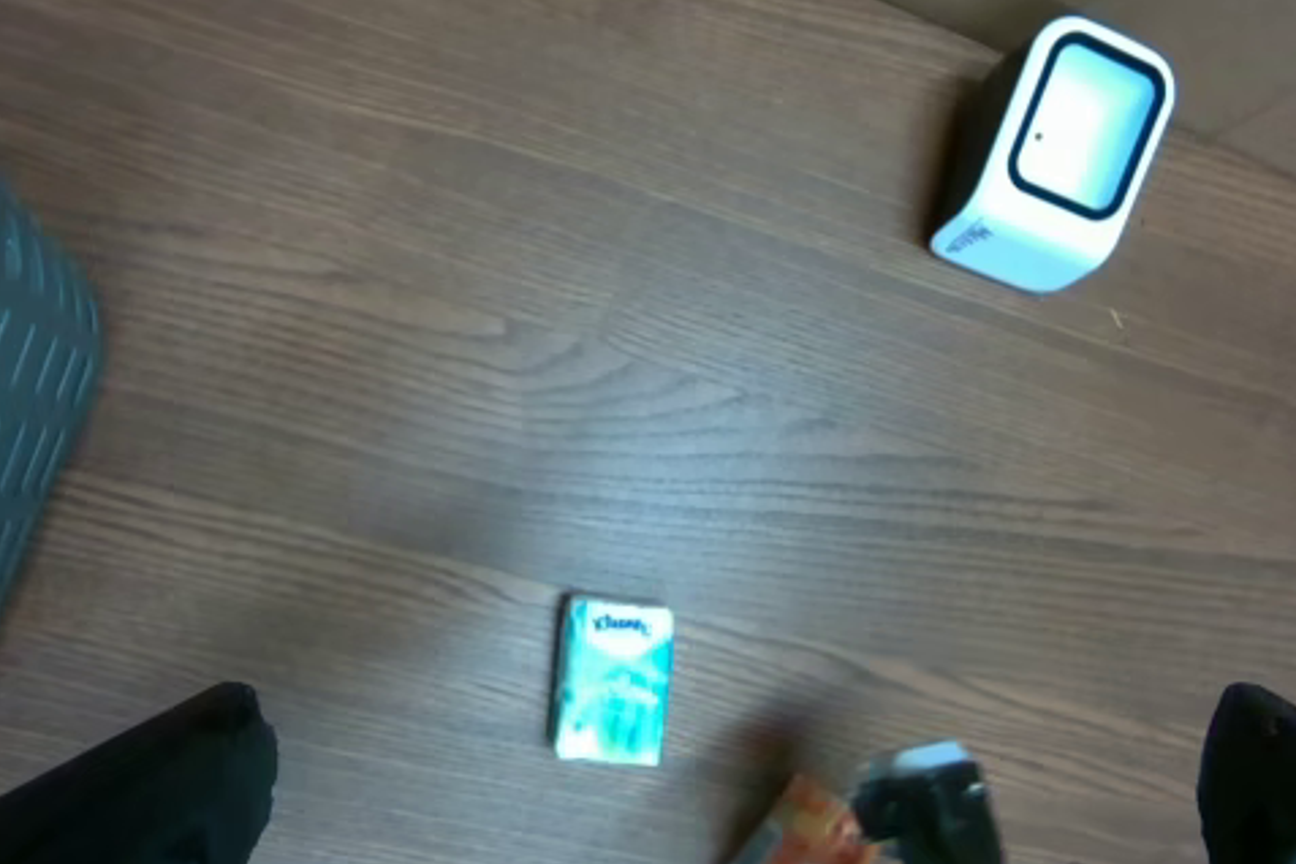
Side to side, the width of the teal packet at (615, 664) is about 52 millimeters.
